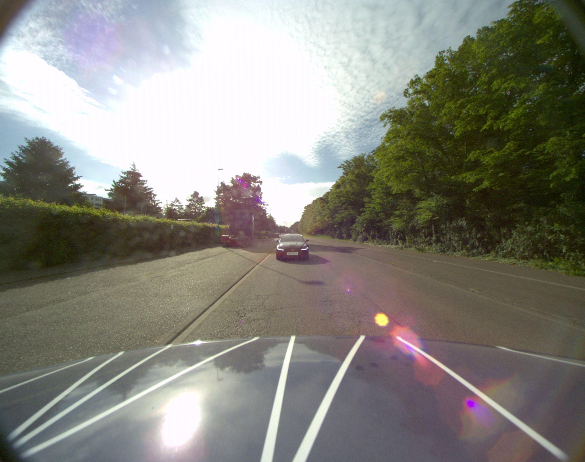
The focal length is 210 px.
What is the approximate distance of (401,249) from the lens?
17.4 m

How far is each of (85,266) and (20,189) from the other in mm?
28791

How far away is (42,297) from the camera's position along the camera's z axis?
4789 millimetres

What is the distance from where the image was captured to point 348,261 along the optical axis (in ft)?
39.3

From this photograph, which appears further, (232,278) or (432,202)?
(432,202)

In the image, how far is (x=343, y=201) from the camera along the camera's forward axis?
3483cm

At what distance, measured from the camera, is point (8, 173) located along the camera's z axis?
902 inches

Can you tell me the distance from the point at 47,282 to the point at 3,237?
6.59ft

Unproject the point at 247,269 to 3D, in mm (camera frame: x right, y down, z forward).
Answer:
(-2109, 1623, 9323)

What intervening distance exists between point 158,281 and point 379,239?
24.2m

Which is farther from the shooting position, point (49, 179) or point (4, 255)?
point (49, 179)

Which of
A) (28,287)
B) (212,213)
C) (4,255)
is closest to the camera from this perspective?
(28,287)

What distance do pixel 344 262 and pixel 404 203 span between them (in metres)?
13.2

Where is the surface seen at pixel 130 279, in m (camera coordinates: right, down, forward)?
(-5.38, 1.52, 6.78)

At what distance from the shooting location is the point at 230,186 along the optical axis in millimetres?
42385

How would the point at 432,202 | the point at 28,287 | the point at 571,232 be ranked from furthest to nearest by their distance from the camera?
the point at 432,202, the point at 571,232, the point at 28,287

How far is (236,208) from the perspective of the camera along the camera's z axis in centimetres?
4204

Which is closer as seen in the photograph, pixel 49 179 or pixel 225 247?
pixel 225 247

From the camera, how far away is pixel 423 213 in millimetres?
15810

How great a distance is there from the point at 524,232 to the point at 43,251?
65.0 ft

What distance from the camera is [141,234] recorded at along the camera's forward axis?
38.2 ft

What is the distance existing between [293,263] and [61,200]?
3315 centimetres

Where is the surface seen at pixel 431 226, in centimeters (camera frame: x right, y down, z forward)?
(1045, -54, 1561)
